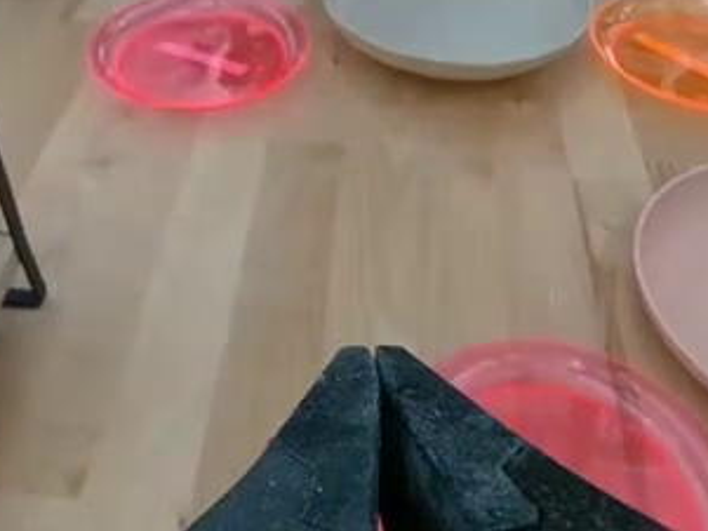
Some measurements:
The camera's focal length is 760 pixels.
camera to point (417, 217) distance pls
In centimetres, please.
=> Approx. 43.4 centimetres
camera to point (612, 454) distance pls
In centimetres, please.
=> Approx. 34.0 centimetres
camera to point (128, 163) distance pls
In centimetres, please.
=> Approx. 45.6 centimetres
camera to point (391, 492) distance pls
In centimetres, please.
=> Approx. 9.0 centimetres
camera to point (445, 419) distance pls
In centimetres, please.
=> Approx. 7.9 centimetres
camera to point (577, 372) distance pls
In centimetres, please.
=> Approx. 36.9 centimetres
